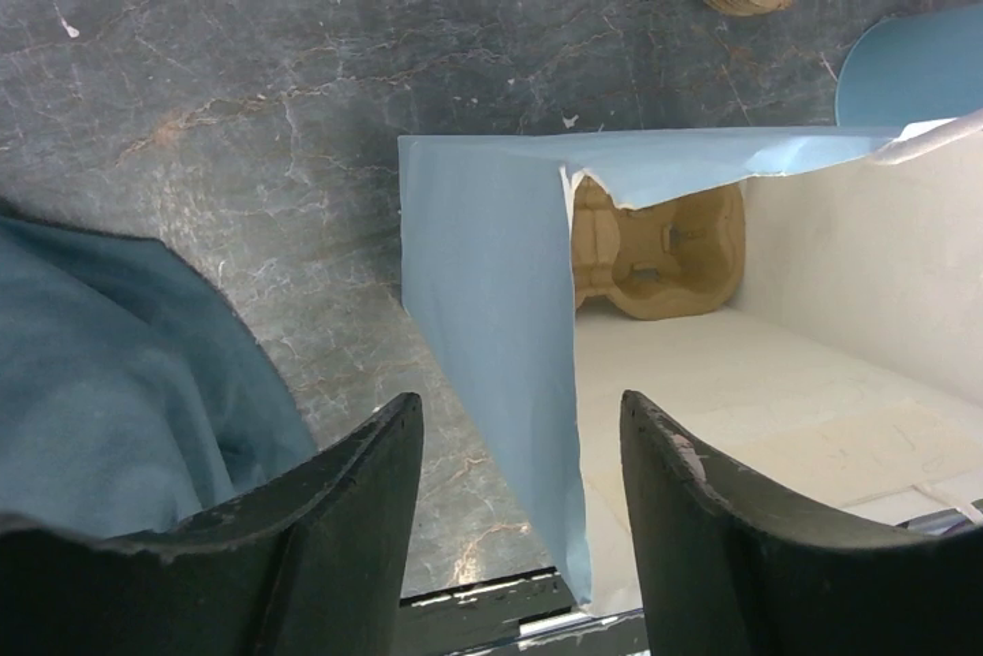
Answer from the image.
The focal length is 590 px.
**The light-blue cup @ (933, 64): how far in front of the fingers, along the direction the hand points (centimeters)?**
29.9 cm.

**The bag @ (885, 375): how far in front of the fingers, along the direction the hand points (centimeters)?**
7.2 cm.

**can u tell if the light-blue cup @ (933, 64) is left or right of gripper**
Right.

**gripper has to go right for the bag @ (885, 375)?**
Yes.

